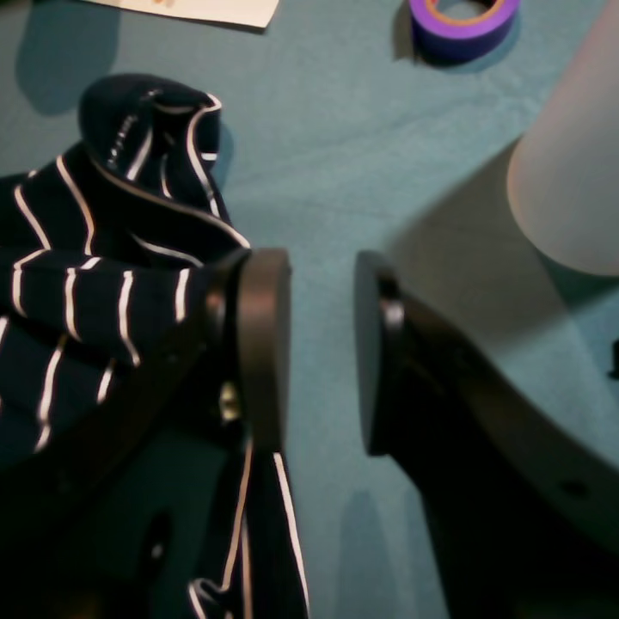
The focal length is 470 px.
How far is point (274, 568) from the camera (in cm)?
19.1
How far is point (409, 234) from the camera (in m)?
0.213
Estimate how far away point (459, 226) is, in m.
0.209
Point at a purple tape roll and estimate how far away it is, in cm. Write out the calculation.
Pixel: (456, 39)
Opposite edges: (413, 30), (509, 30)
Size in the image = 509 - 413 = 96 px
Real size ~ 4.3 cm
Depth = focal length * real size / size in the image = 470 * 4.3 / 96 = 21.1 cm
